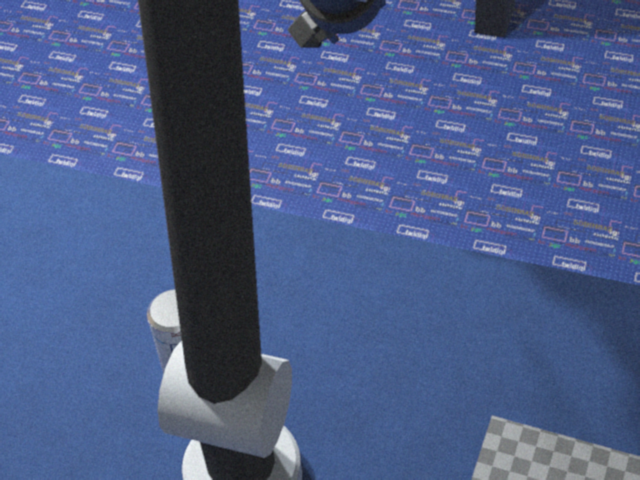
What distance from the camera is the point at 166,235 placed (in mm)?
1381

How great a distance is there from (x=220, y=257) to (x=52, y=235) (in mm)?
552

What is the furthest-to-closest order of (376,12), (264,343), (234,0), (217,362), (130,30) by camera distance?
(130,30) → (264,343) → (376,12) → (217,362) → (234,0)

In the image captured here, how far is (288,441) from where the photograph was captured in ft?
3.769

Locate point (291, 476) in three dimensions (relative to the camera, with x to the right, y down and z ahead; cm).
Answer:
(-2.8, 22.9, 112.3)

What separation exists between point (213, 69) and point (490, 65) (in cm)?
188.9

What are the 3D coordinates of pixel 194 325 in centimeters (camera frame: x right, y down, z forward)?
(-10.3, 7.0, 95.0)

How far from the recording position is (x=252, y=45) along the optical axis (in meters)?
2.696

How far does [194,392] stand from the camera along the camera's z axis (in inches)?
39.82

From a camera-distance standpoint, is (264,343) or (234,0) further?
(264,343)

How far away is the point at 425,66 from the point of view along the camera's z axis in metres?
2.613

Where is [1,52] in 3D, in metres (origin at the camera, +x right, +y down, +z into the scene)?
(-0.749, -0.441, 2.734)

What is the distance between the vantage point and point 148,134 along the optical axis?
2523mm

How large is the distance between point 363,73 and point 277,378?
65.73 inches

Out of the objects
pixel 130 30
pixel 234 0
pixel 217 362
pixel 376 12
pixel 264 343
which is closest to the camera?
pixel 234 0

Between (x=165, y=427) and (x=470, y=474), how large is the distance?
317 millimetres

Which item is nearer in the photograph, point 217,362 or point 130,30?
point 217,362

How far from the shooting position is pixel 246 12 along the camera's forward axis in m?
2.776

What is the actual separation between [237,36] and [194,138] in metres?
0.079

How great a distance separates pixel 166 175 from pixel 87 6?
2.086m

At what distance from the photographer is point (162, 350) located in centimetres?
115.7

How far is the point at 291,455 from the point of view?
1138 mm

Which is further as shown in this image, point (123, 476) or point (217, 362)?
point (123, 476)
